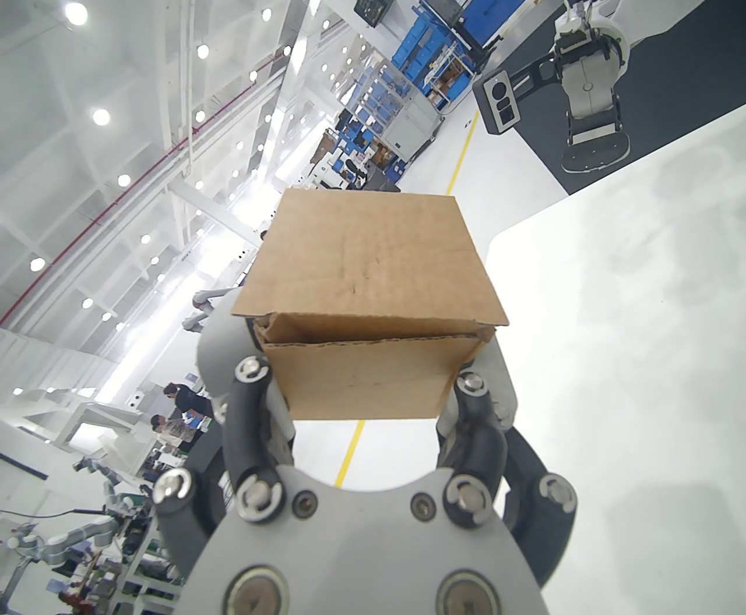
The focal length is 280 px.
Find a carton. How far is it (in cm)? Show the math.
Location: (364, 292)
Edges: (235, 303), (503, 310)
Size in the image = sqrt((503 - 235)^2 + (310 - 303)^2) = 268 px
True size ≈ 8.0 cm
Depth = focal length * true size / size in the image = 280 * 8.0 / 268 = 8.4 cm
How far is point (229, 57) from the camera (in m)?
5.503
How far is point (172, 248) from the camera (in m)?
6.970
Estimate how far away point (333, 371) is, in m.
0.099
